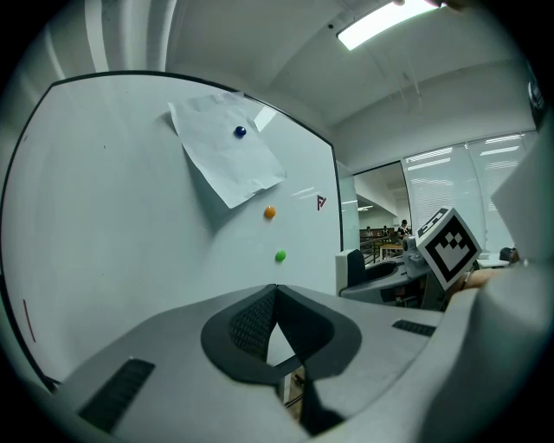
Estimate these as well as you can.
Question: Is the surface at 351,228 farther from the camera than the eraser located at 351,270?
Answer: Yep

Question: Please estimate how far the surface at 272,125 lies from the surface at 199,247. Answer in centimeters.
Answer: Roughly 41.0 cm

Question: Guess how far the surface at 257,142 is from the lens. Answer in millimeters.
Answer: Roughly 331 mm

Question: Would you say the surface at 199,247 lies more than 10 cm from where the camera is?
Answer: Yep

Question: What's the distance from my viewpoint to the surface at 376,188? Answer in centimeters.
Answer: Roughly 253.9 cm

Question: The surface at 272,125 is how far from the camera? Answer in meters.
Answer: Roughly 0.369 m

